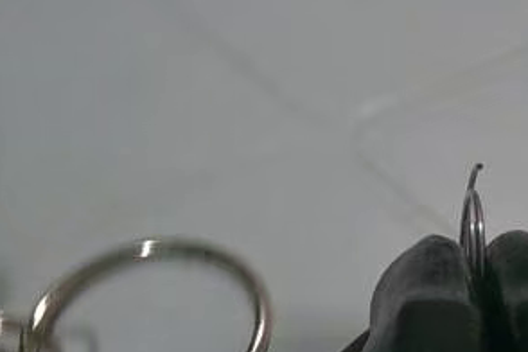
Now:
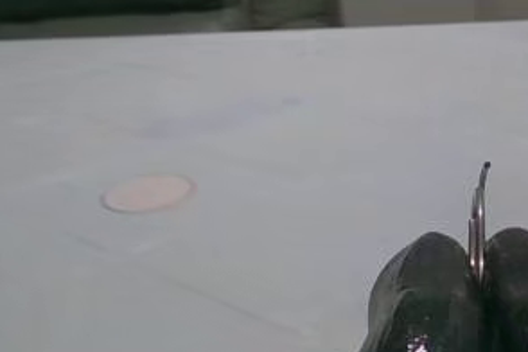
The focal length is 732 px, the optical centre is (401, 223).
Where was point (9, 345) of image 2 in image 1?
out of view
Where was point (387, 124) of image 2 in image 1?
out of view
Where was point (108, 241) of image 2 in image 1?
out of view
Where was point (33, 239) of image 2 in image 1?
out of view
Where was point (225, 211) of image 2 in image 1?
out of view
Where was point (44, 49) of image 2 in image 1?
out of view
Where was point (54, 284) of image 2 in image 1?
out of view
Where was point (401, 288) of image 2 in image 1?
on the gripper
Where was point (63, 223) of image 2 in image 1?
out of view
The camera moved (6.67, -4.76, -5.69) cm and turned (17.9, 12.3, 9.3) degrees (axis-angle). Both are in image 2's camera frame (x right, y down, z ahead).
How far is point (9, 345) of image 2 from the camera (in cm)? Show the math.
Same point in image 1: out of view, so can't triangulate
Depth ≈ 28.5 cm
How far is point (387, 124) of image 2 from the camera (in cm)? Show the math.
Same point in image 1: out of view, so can't triangulate
Depth ≈ 49.8 cm
